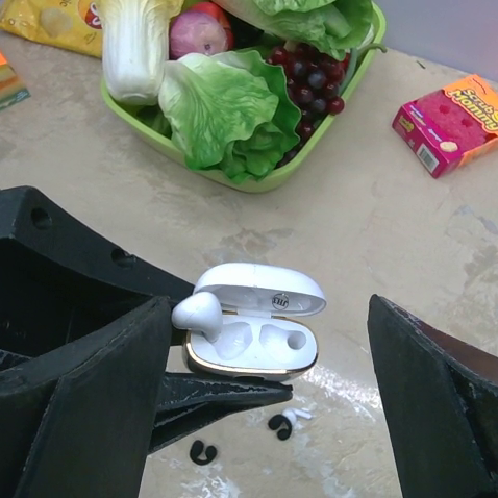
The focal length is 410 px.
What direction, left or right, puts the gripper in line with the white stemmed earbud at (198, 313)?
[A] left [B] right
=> [A] left
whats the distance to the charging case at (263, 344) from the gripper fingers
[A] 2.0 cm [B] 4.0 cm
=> [A] 2.0 cm
